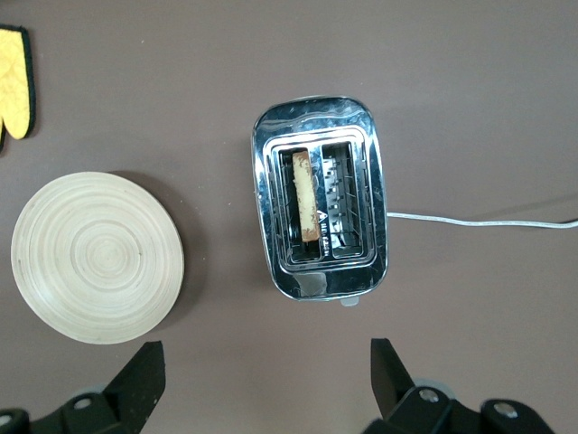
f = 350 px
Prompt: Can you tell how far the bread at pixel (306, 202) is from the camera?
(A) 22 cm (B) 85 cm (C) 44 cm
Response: C

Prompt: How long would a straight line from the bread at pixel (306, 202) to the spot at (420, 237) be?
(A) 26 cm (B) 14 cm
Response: A

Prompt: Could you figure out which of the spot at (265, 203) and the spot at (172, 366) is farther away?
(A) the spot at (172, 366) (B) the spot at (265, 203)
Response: A

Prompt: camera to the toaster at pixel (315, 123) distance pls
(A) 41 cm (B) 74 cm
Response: A

